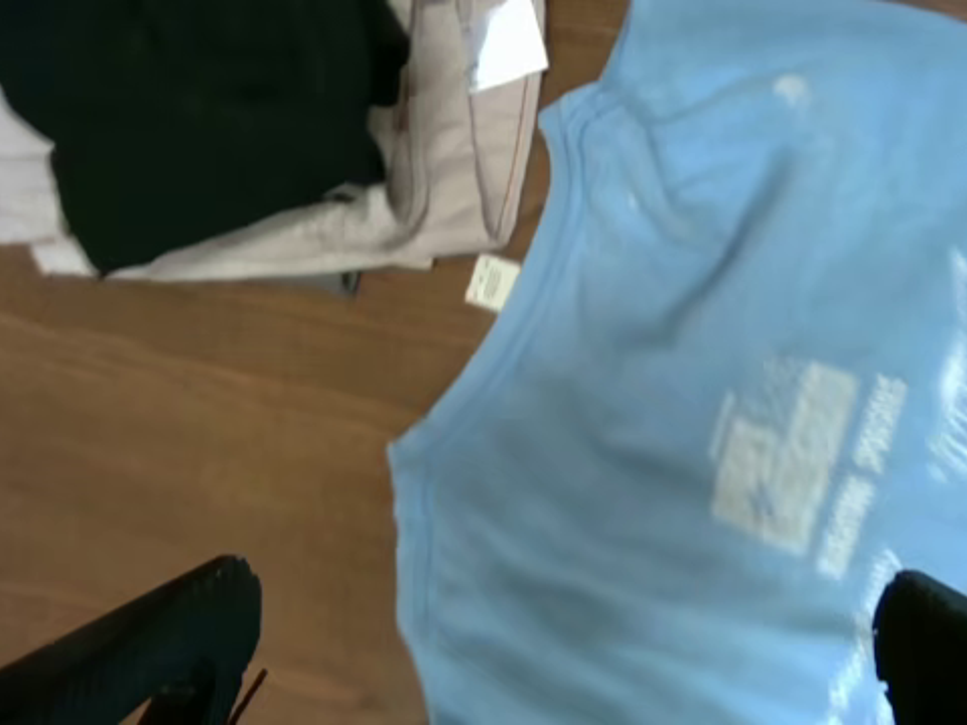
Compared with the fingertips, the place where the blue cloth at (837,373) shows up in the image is higher.
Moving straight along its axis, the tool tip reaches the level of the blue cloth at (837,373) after 0.21 m.
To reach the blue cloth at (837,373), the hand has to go right.
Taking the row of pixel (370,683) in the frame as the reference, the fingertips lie above it.
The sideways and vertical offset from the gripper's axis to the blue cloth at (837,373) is 0.13 m right and 0.07 m down.
